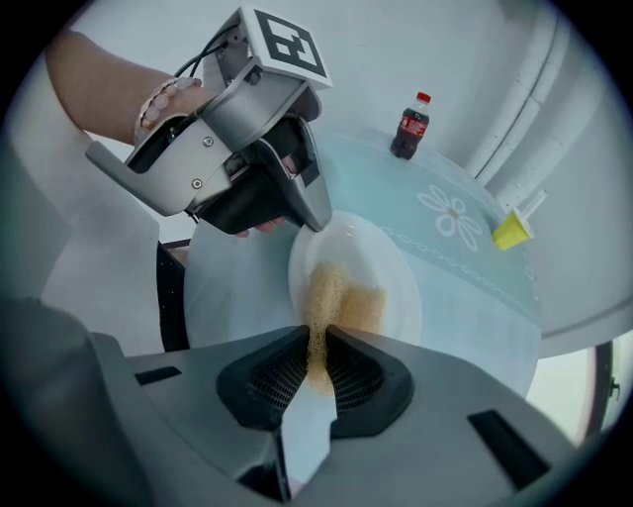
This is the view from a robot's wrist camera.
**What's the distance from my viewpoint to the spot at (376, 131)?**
38.9 centimeters

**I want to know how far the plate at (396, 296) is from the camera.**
13.8 centimeters

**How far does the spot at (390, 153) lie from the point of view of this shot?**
30.9 centimeters

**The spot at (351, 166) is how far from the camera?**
26.0 centimeters

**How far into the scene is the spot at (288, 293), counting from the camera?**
14.2 centimeters

